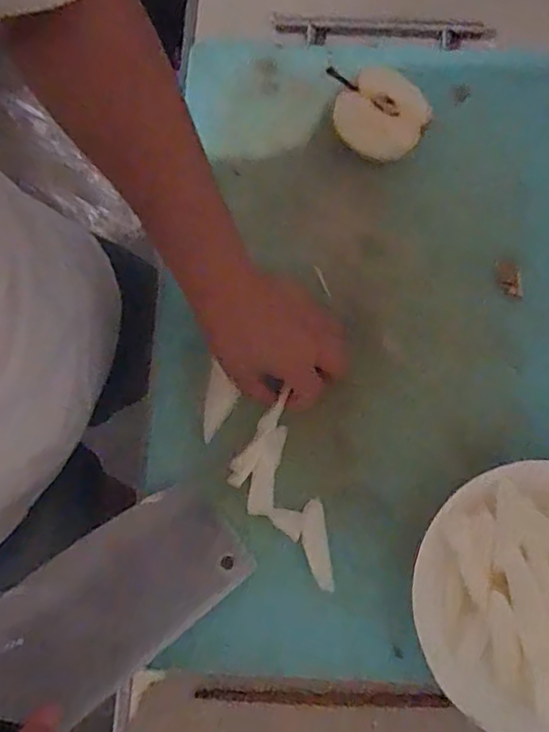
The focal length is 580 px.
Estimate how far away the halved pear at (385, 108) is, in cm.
50.9
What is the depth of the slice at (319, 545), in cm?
46.3
